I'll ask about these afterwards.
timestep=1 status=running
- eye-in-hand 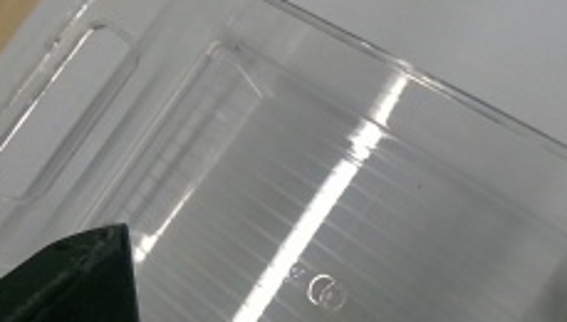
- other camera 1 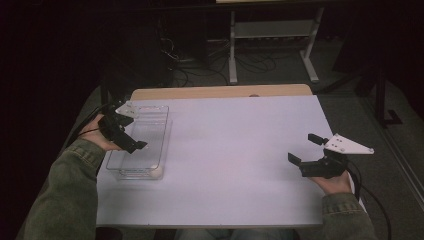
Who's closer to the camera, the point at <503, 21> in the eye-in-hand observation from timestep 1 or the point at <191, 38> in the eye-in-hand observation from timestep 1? The point at <503, 21> in the eye-in-hand observation from timestep 1.
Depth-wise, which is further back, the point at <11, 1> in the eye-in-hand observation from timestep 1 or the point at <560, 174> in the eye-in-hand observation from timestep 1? The point at <11, 1> in the eye-in-hand observation from timestep 1.
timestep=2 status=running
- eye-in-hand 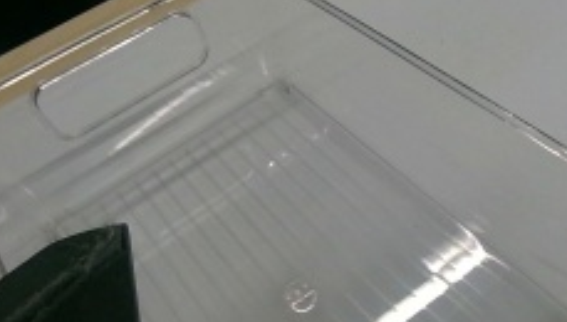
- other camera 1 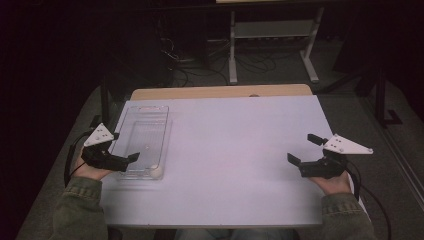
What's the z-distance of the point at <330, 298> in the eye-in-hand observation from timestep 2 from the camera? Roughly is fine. 233 millimeters.
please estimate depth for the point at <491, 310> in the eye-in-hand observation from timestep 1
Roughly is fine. 215 millimeters.
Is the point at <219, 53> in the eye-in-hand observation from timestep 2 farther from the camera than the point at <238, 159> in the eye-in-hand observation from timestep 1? Yes.
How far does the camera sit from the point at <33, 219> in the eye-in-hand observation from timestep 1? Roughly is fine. 313 millimeters.
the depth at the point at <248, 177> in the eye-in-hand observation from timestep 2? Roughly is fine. 292 millimeters.
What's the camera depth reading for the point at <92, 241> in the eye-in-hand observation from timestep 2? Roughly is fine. 82 millimeters.
